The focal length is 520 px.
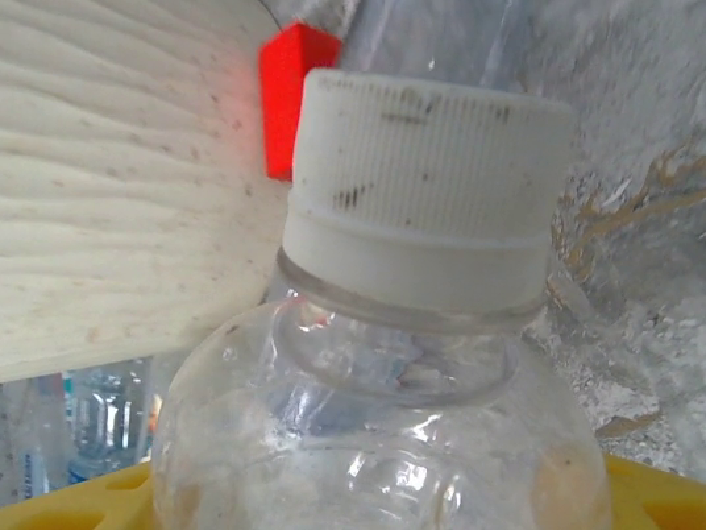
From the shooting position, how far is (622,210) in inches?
5.89

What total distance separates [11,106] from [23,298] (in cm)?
6.7

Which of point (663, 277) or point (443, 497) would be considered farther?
point (663, 277)

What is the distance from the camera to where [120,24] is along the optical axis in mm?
191

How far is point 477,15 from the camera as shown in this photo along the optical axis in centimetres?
14.2

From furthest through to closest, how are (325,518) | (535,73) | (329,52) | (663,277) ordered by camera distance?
1. (329,52)
2. (535,73)
3. (663,277)
4. (325,518)

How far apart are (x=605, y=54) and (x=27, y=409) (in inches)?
28.37

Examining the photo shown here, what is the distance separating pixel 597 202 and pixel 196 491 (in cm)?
13.7

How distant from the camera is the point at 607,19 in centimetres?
15.4

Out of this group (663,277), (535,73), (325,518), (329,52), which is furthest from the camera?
(329,52)

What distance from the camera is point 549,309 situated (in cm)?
16.4

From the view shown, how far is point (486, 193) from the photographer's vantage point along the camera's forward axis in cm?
7.3

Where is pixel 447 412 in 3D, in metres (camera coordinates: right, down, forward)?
(0.014, 0.022, 0.075)

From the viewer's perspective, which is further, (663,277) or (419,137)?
(663,277)

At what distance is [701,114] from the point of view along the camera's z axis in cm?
13.6

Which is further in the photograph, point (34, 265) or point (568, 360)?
point (34, 265)

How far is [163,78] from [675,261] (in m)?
0.186

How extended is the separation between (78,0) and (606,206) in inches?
7.41

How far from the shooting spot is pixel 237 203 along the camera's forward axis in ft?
0.756

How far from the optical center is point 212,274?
0.239 meters

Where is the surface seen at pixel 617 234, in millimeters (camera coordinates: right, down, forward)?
(78, -9, 150)

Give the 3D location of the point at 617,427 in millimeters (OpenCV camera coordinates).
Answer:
(78, 48, 149)

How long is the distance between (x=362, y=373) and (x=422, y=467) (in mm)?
16
